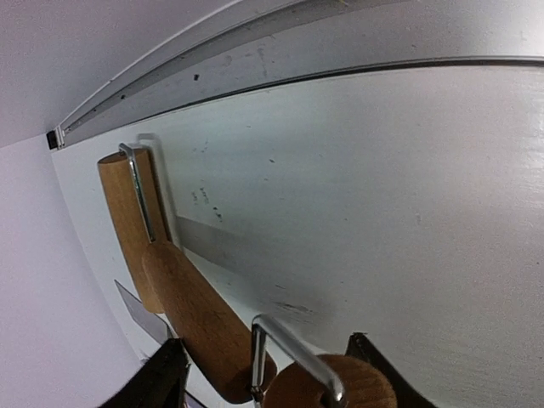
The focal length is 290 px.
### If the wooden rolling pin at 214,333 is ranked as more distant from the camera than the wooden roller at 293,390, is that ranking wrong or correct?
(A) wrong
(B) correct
B

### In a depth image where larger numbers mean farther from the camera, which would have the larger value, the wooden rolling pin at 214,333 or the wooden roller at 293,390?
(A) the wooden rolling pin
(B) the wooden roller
A

